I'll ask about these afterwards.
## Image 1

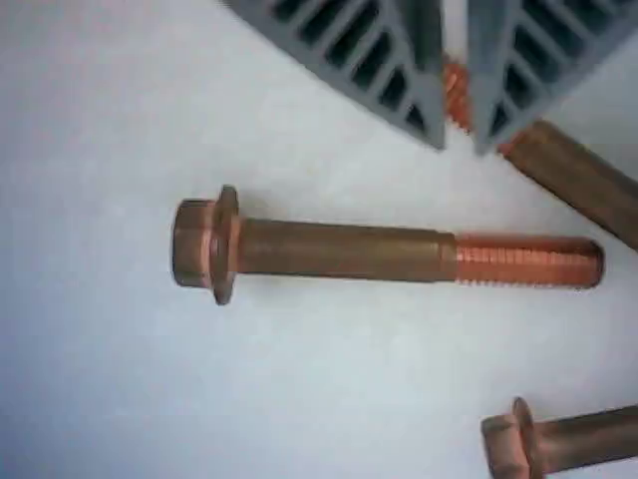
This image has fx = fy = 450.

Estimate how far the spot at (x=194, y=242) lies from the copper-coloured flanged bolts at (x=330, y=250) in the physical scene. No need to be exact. 5 centimetres
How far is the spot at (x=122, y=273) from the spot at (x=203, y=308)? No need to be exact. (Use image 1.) 4 centimetres
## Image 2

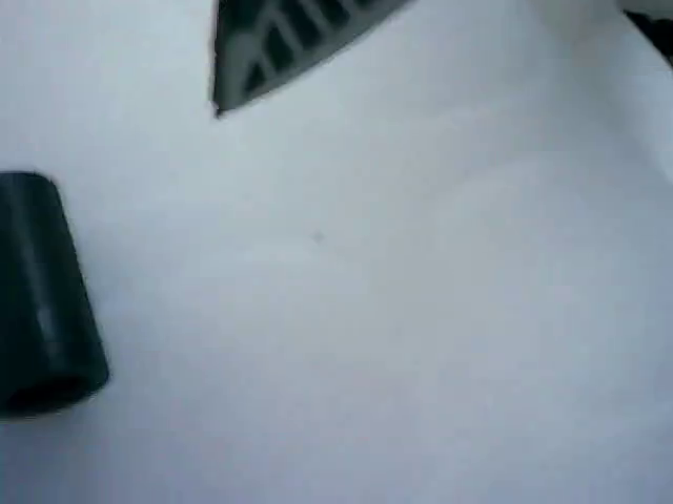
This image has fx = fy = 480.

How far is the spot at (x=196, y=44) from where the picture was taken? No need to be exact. 17 centimetres
